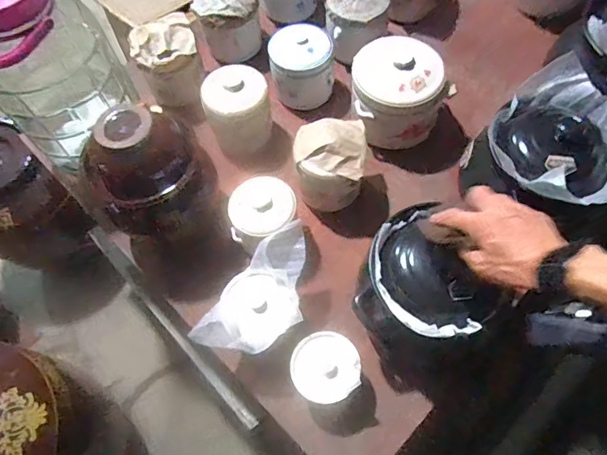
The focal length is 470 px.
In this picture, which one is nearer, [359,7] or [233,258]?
[233,258]

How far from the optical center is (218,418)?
1.160m

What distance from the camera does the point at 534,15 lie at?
94.9cm

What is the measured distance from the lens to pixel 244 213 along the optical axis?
0.717m

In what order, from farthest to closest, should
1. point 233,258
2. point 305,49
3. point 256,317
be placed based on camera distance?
point 305,49 > point 233,258 > point 256,317

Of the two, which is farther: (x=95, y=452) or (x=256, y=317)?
(x=95, y=452)

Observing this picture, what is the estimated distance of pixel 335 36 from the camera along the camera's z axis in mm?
900

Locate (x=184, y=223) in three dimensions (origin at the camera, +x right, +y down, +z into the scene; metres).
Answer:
(-0.183, -0.006, 0.735)

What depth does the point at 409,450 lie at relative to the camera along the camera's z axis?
3.589 feet

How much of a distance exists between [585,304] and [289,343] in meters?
0.447

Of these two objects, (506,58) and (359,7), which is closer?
(359,7)

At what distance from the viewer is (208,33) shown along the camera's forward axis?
3.086 ft

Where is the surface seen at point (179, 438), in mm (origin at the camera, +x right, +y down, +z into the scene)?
(-301, 515, 1164)

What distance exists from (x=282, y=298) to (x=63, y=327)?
84.1 cm

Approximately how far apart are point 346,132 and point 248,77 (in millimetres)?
197

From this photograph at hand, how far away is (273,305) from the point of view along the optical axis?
0.677m

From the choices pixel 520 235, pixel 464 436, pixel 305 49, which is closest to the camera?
pixel 520 235

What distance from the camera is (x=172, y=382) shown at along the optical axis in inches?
46.46

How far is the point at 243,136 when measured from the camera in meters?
0.805

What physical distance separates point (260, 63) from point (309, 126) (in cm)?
30.6

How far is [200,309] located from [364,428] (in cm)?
30.5

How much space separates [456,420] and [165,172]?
85.6cm

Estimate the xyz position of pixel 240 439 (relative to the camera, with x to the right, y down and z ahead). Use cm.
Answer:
(-15.1, 51.1, 113.9)
